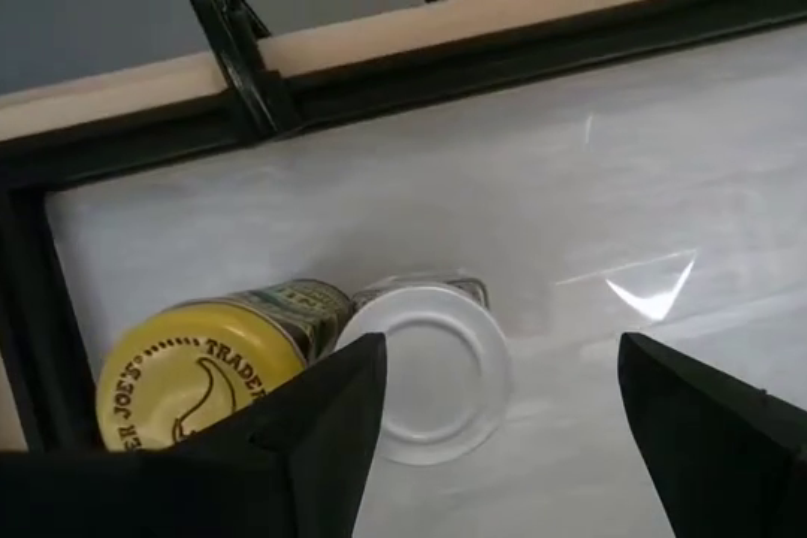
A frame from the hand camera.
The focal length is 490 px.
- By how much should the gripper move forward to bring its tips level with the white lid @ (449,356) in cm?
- About 1 centimeter along the axis.
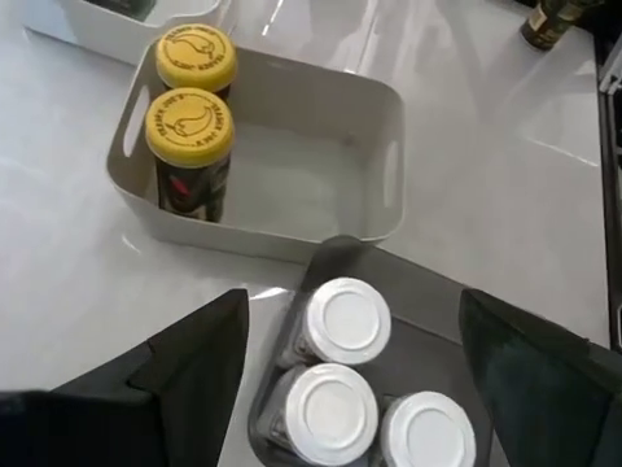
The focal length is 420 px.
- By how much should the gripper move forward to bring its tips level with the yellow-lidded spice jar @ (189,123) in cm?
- About 15 centimeters along the axis.
